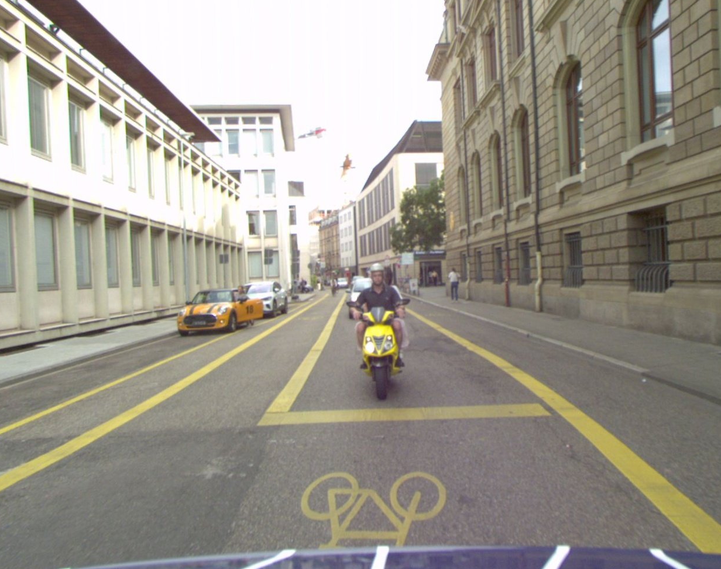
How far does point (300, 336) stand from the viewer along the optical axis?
15.6 metres

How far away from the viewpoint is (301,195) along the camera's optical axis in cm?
6976

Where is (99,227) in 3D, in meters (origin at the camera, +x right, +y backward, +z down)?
(-8.47, -17.86, -1.87)

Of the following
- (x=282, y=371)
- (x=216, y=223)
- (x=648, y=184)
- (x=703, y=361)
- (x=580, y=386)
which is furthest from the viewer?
(x=216, y=223)

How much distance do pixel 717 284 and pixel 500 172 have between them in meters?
15.7

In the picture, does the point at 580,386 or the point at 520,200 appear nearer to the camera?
the point at 580,386

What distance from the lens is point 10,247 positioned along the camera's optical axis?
13755mm

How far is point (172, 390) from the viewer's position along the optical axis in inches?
339

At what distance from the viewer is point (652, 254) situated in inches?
463

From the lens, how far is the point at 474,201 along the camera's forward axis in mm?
27493

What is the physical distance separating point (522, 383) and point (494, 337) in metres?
5.79

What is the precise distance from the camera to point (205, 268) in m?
29.6

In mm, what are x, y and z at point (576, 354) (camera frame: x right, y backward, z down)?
(4198, -10087, 1334)

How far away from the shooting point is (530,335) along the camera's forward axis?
13.0m

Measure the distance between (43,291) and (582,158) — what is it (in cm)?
1635

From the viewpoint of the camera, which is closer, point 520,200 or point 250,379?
point 250,379

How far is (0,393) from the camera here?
362 inches

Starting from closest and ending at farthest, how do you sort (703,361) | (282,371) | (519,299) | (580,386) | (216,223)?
1. (580,386)
2. (703,361)
3. (282,371)
4. (519,299)
5. (216,223)

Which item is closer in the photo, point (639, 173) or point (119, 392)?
point (119, 392)

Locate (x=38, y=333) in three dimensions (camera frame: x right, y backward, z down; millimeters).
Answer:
(-8308, -14279, 1274)

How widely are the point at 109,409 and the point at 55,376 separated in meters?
4.07

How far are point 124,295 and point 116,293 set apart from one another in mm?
491

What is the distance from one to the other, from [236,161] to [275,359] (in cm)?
3374
